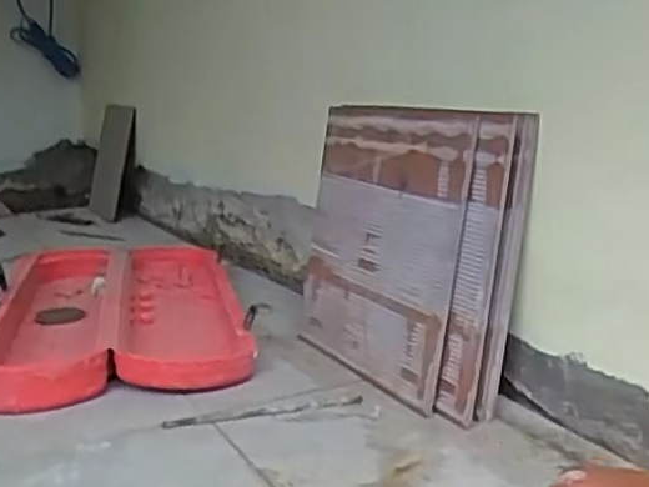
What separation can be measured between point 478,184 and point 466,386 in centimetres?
26.2

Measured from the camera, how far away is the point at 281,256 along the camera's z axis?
70.44 inches

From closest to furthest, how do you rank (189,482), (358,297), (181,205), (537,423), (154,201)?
(189,482), (537,423), (358,297), (181,205), (154,201)

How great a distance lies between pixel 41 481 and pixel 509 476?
0.539m

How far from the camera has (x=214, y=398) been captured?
1.172 metres

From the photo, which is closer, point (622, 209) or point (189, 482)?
point (622, 209)

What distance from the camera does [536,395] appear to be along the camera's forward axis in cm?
109.2

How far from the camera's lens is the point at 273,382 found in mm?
1229

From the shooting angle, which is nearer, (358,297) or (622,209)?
(622,209)

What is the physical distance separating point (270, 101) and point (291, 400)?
2.429ft

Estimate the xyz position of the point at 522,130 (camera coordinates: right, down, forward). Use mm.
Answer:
(239, -137, 1006)

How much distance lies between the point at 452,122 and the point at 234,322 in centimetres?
51.9

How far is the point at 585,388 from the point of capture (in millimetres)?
1006

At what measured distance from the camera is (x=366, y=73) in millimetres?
1507

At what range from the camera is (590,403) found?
99.9cm

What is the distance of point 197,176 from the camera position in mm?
2171

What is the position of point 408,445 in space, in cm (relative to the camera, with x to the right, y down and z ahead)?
(10.2, 24.4, 100.9)

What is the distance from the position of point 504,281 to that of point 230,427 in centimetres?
40.5

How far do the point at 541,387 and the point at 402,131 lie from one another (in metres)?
0.401

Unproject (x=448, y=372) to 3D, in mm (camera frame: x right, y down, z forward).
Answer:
(162, 168, 1083)

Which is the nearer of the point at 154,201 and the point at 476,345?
the point at 476,345

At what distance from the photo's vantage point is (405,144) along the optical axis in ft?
3.883

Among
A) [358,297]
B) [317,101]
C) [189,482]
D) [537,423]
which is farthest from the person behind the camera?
[317,101]
